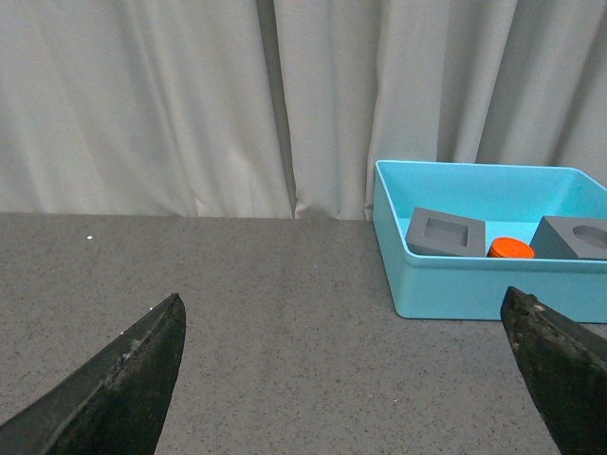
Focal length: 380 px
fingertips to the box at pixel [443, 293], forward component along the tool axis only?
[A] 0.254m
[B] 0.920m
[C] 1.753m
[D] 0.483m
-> A
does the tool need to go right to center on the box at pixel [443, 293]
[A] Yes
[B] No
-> A
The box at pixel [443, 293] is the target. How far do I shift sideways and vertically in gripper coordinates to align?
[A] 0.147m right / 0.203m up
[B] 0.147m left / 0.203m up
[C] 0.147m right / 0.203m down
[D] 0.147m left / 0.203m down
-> C
